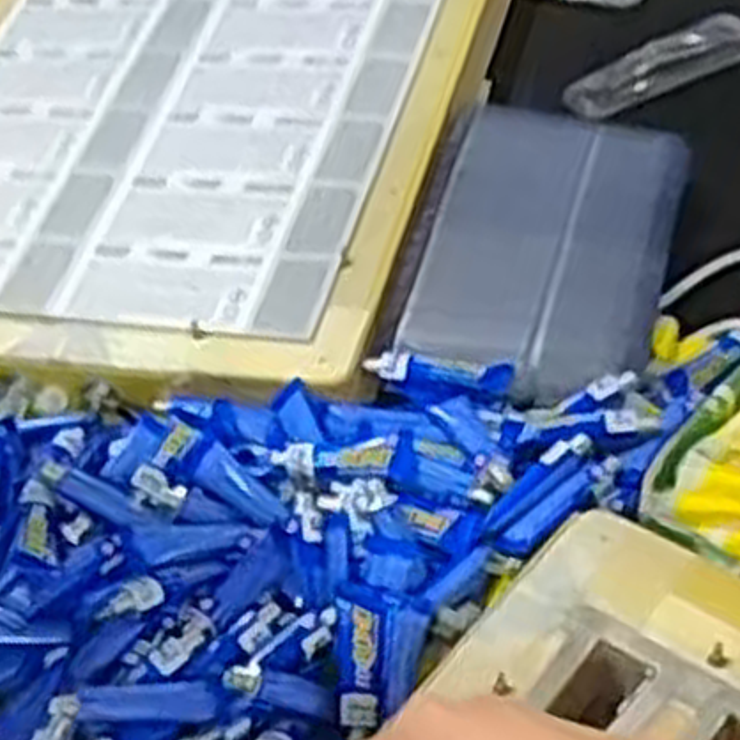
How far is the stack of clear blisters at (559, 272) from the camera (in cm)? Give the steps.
Edge pixels: (584, 121), (521, 399)
Physical size ≈ 12.2 cm
Size in pixels = √((584 - 521)² + (399 - 121)²) = 285 px
Focal length ≈ 1400 px
Depth = focal length · physical size / size in pixels = 1400 · 12.2 / 285 = 59.9 cm
